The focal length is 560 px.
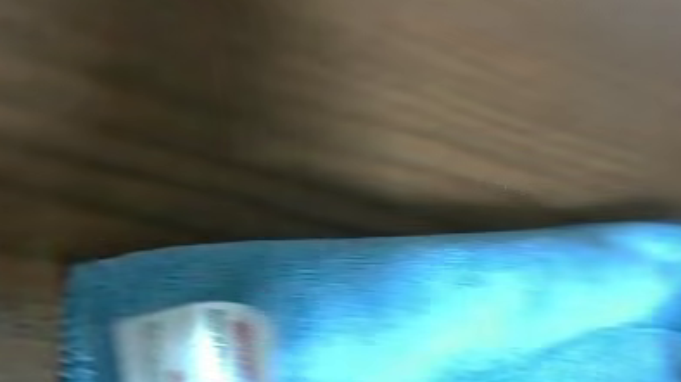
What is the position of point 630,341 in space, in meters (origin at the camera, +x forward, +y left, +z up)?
(0.247, -0.128, -0.066)

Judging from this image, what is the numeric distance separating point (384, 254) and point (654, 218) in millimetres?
181

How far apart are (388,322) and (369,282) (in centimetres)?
1.4

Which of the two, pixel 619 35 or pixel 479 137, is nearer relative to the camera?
pixel 479 137

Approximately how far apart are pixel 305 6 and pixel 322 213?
6.5 cm

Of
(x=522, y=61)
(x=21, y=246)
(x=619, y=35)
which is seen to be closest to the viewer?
(x=21, y=246)

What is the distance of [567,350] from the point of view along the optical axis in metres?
0.226

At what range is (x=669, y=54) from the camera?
0.296m

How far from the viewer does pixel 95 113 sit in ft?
0.463

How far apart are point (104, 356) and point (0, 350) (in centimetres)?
2.3

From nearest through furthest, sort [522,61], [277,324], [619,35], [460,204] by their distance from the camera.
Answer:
[277,324], [460,204], [522,61], [619,35]

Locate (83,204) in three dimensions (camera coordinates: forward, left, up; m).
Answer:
(0.139, 0.064, -0.003)

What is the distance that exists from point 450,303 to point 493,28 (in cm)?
11.0

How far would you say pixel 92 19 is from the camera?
0.465ft

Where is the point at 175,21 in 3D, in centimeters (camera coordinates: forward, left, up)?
(15.4, 4.5, 4.6)

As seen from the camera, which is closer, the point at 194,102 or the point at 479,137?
the point at 194,102

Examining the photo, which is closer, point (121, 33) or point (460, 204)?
point (121, 33)

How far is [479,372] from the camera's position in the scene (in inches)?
7.85

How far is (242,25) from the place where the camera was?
0.165 metres

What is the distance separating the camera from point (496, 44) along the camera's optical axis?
0.735 ft

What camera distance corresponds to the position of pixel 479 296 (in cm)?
18.8

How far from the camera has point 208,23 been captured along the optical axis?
15.9 cm

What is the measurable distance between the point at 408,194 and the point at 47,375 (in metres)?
0.123
